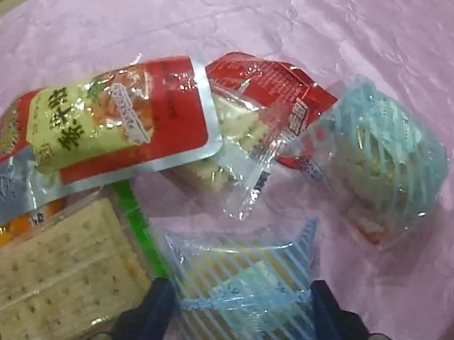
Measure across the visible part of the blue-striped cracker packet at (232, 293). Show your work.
Real span ≈ 5.3 cm
Endpoints: (178, 299), (310, 286)
Span in the image = √((310 - 178)² + (299 - 286)²) = 133 px
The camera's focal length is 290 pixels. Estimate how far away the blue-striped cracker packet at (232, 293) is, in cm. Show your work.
Depth = focal length × real span / span in the image = 290 × 5.3 / 133 = 11.6 cm
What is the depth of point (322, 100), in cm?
16.3
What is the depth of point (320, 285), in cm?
11.0
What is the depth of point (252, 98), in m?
0.152
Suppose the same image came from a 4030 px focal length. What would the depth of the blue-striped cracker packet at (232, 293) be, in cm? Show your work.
Depth = focal length × real span / span in the image = 4030 × 5.3 / 133 = 160.6 cm
